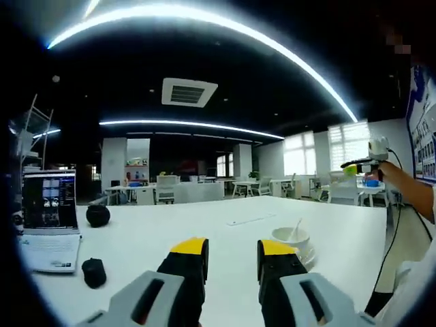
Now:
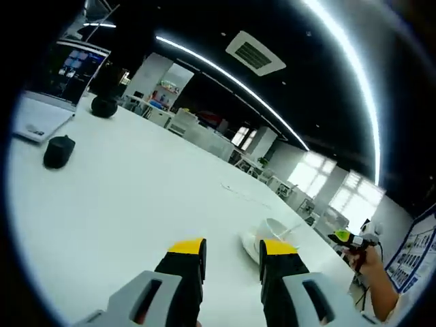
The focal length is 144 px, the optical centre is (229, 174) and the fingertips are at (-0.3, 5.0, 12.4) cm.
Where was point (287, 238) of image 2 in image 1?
[296, 233]
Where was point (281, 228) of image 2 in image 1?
[287, 231]
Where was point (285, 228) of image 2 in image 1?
[291, 229]
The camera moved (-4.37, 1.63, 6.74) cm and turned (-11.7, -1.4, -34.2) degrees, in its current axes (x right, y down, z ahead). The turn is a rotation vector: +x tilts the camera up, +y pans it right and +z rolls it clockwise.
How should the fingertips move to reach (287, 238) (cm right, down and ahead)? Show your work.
Match in image 1: (296, 233)
Lens distortion: too large to triangulate
Estimated depth ≈ 29.2 cm
Right of the camera ≈ 13.3 cm
Down from the camera ≈ 14.6 cm
From the fingertips = (right, down, depth) − fingertips = (13.3, 14.6, 29.2) − (-0.3, 5.0, 12.4) = (13.6, 9.6, 16.8) cm
Would closing now pinch that exact spot? no
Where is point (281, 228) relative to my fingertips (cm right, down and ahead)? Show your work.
Match in image 1: (287, 231)
Lens distortion: noticeable, but triangulation still works here
Without the rotation = (287, 231) rotated by (11.7, 1.4, 34.2) degrees = (255, 223)
Shift in x = 255 − 281 = -26 px
Pixels from centre = 255 − 229 = 26 px
Depth = (focal length × move right − pixels from centre × move ahead) ÷ shift = (144 × (-4.37) − 26 × 6.74) ÷ (-26) = (-629.28 − 175.24) ÷ (-26) = -804.52 ÷ (-26) = 30.9 cm
Right of the camera ≈ 12.2 cm
Down from the camera ≈ 12.7 cm
From the fingertips = (right, down, depth) − fingertips = (12.2, 12.7, 30.9) − (-0.3, 5.0, 12.4) = (12.5, 7.7, 18.5) cm
Would closing now pinch that exact spot? no
